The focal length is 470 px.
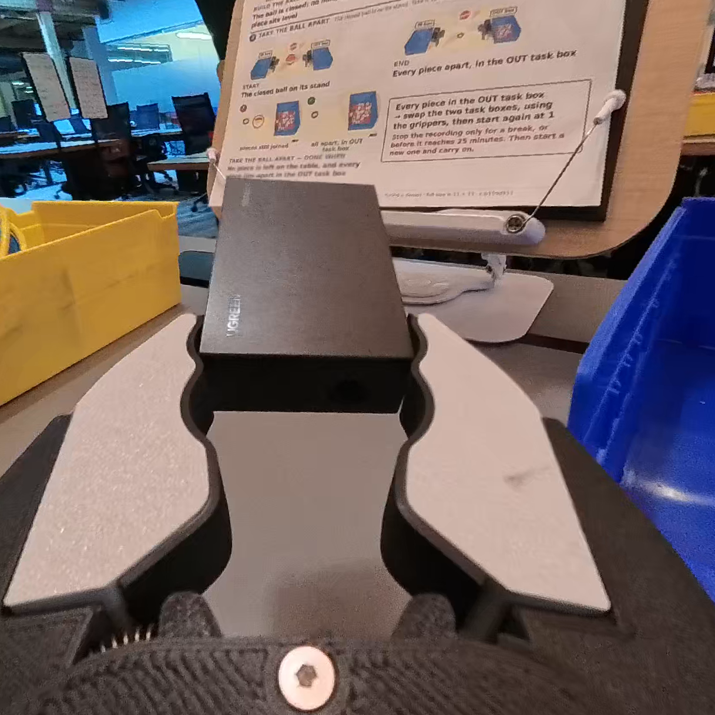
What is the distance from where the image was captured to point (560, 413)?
30.3 cm

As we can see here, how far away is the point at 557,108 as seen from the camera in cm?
30.6

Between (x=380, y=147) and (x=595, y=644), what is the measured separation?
0.337m

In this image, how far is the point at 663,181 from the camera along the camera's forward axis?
0.290 m

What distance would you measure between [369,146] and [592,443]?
0.872ft

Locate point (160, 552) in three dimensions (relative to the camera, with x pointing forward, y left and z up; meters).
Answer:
(0.064, 0.028, -0.027)

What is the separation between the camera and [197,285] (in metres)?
0.555

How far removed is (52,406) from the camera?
31.8 centimetres

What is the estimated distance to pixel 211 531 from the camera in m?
0.070

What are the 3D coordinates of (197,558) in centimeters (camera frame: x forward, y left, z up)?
(7.0, 2.5, -3.0)

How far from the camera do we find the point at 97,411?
8.6 cm

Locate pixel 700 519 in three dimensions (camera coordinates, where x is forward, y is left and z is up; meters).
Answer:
(0.231, -0.150, -0.072)

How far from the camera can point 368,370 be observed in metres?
0.116

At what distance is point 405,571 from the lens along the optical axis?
0.254 feet
